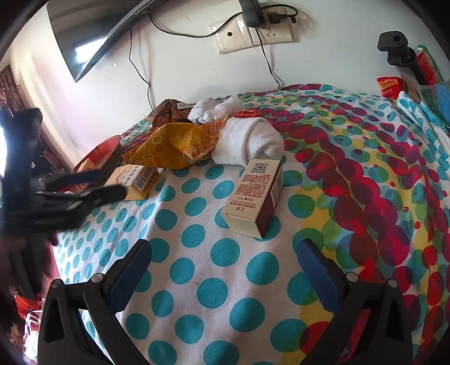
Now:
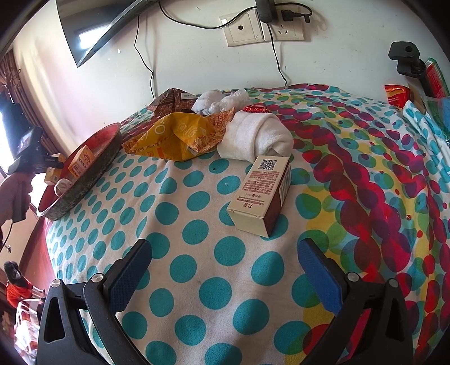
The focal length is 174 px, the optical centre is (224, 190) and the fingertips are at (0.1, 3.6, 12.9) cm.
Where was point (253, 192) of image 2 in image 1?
[246, 196]
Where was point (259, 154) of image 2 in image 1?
[251, 158]
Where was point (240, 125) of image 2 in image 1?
[232, 131]
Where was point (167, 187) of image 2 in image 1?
[166, 195]
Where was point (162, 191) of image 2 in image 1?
[161, 198]
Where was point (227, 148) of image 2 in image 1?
[221, 154]
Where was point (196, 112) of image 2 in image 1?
[192, 121]
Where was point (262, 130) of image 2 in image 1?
[252, 134]
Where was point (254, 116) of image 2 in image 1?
[245, 121]
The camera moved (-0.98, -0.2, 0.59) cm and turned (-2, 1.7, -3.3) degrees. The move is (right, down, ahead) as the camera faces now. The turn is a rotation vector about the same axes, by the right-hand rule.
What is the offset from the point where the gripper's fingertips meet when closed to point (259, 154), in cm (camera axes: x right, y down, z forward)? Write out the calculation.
Match in image 1: (251, 158)
Lens distortion: small
Without the rotation = (251, 158) rotated by (2, -1.7, 3.3) degrees = (248, 153)
Disparity in x = 248 - 259 = -11 px
Pixels from centre = 248 - 224 = 24 px
Depth = (focal length · move right - pixels from centre · move ahead) / disparity = (174 · (-0.98) - 24 · 0.59) / (-11) = (-170.52 - 14.16) / (-11) = -184.68 / (-11) = 16.8 cm
Right of the camera ≈ 3.5 cm
Down from the camera ≈ -3.6 cm
From the fingertips = (right, down, depth) - fingertips = (3.5, -3.6, 16.8) - (0.1, 3.6, 12.9) = (3.4, -7.2, 3.9) cm
Between the fingers? no
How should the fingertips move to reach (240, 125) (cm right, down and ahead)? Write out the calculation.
Match in image 1: (232, 131)
Lens distortion: small
Without the rotation = (232, 131) rotated by (2, -1.7, 3.3) degrees = (230, 125)
Disparity in x = 230 - 240 = -10 px
Pixels from centre = 230 - 224 = 6 px
Depth = (focal length · move right - pixels from centre · move ahead) / disparity = (174 · (-0.98) - 6 · 0.59) / (-10) = (-170.52 - 3.54) / (-10) = -174.06 / (-10) = 17.4 cm
Right of the camera ≈ 1.7 cm
Down from the camera ≈ -7.0 cm
From the fingertips = (right, down, depth) - fingertips = (1.7, -7.0, 17.4) - (0.1, 3.6, 12.9) = (1.6, -10.6, 4.5) cm
Between the fingers? no
